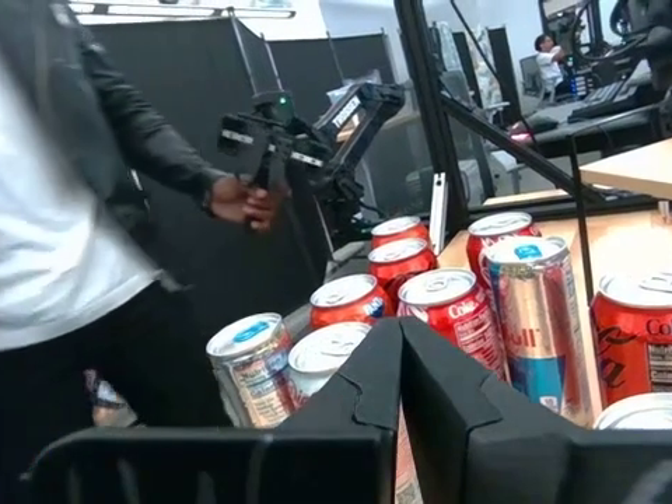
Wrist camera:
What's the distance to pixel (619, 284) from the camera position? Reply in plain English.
The range from the camera to pixel (619, 284) is 9.4 in.

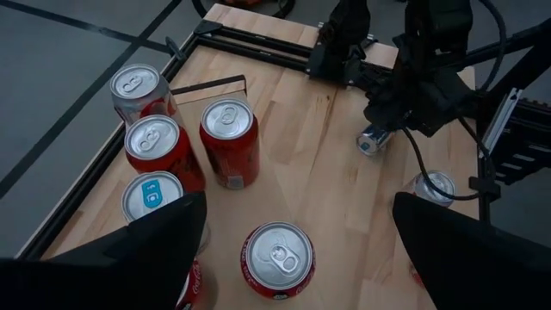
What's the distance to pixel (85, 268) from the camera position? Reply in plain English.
The range from the camera to pixel (85, 268) is 1.9 in.

